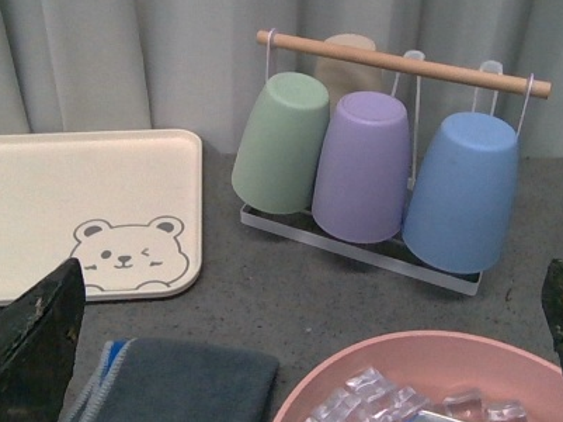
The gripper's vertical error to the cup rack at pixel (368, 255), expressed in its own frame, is 269 millimetres down.
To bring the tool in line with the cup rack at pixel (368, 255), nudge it right.
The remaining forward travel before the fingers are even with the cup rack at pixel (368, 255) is 315 millimetres.
